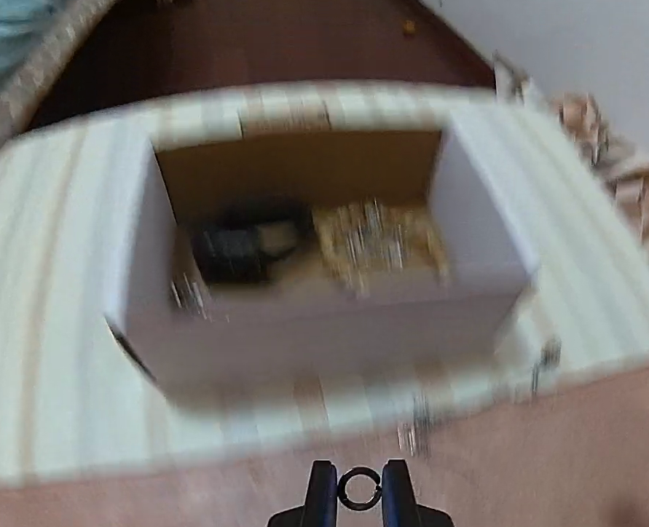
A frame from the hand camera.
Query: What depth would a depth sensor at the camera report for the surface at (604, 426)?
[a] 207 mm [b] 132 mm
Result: [a]
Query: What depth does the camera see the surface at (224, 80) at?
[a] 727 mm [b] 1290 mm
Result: [b]
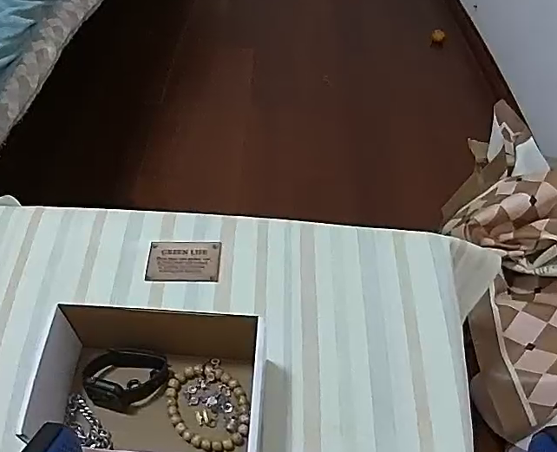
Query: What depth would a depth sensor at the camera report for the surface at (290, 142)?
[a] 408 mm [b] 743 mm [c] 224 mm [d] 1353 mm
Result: [d]
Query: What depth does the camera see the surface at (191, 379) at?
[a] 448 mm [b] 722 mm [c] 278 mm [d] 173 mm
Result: [a]
